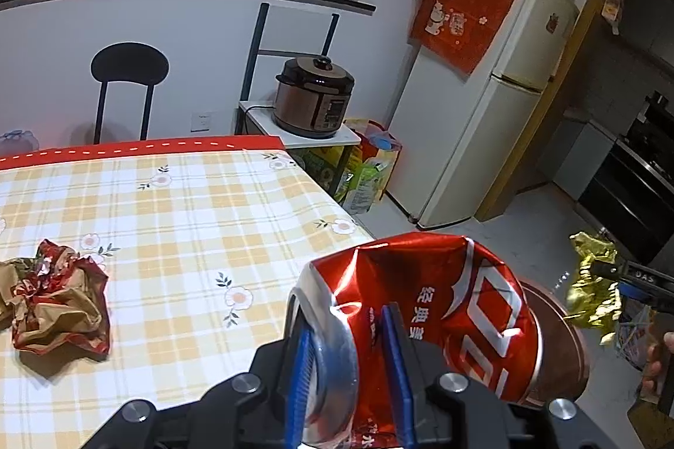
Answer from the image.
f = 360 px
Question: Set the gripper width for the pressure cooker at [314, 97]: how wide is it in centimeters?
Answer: It measures about 26.2 cm.

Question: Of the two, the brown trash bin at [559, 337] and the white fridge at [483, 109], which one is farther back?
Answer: The white fridge is deeper.

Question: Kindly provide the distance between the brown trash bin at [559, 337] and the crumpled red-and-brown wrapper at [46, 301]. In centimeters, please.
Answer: ~71.9 cm

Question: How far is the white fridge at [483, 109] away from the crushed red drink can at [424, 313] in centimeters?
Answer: Best guess: 146.5 cm.

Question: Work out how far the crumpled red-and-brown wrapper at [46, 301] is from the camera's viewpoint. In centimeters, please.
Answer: Roughly 22.3 cm.

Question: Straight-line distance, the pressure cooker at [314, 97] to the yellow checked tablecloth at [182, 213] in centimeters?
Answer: I'd say 87.3 cm.

